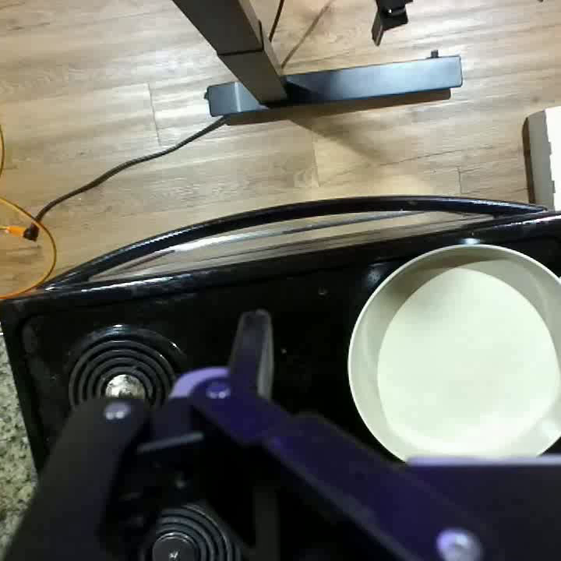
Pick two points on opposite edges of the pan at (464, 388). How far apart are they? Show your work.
Physical size ≈ 24.5 cm
Opposite edges: (508, 249), (547, 447)
Size in pixels = √((547 − 508)² + (447 − 249)²) = 202 px
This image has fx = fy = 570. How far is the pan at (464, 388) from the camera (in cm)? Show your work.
Distance = focal length × physical size / size in pixels = 570 × 24.5 / 202 = 69.1 cm
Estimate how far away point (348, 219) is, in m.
0.86
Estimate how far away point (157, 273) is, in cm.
75.2
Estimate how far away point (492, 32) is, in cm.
151.7
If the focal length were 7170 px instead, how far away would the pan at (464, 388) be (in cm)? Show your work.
Distance = focal length × physical size / size in pixels = 7170 × 24.5 / 202 = 869.6 cm
